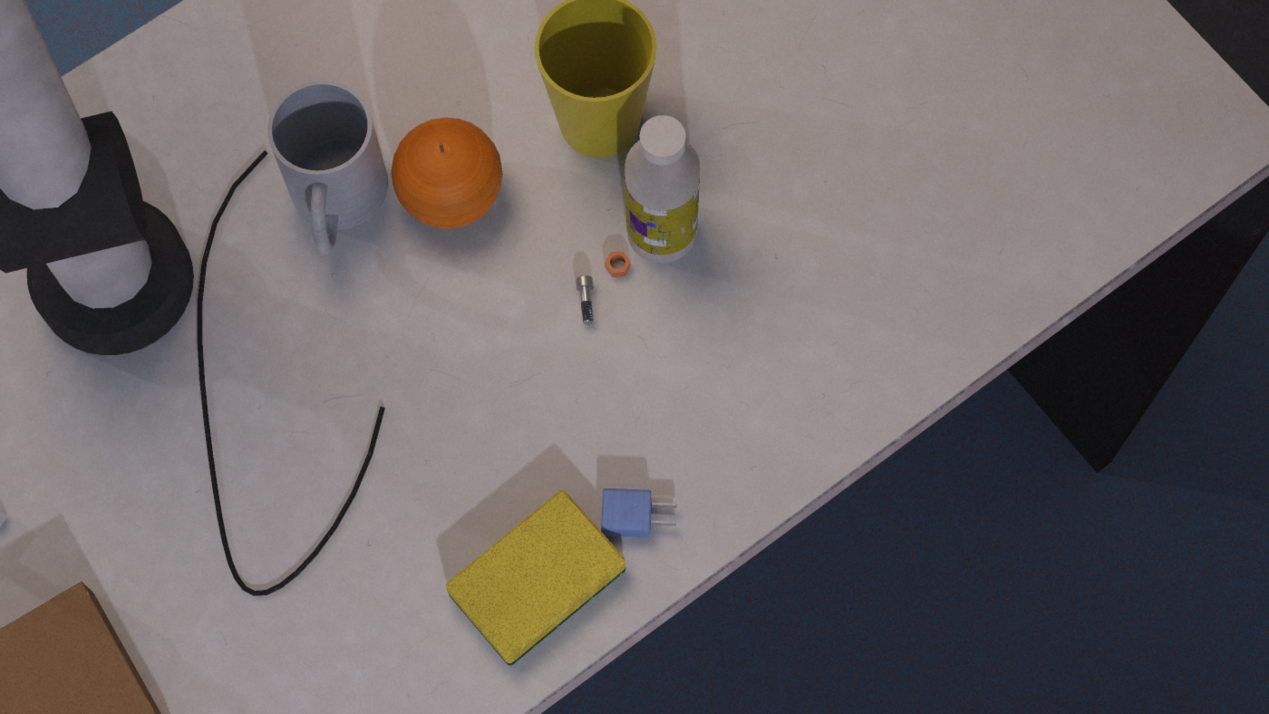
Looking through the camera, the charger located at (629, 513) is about 1.42 m away.
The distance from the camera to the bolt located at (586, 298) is 1.49 m.
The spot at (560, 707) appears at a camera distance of 2.19 m.
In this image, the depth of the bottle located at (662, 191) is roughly 1.40 m.
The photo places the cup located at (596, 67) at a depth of 1.53 m.
